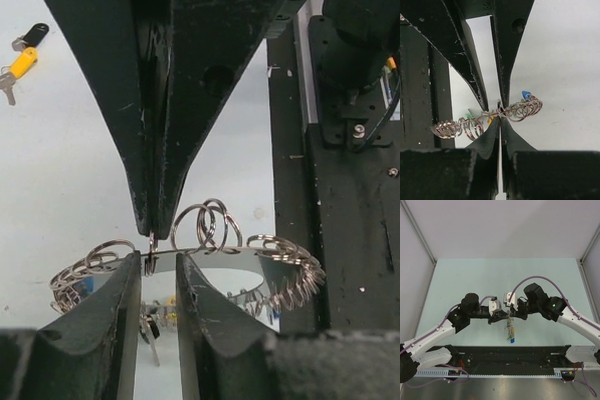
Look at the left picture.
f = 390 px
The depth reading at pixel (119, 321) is 8.3 cm.
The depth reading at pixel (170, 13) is 9.3 cm.
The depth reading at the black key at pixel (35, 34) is 51.2 cm.
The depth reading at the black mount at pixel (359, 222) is 39.3 cm.
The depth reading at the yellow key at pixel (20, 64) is 48.3 cm.
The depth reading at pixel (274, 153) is 44.4 cm.
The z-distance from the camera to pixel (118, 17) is 9.0 cm.
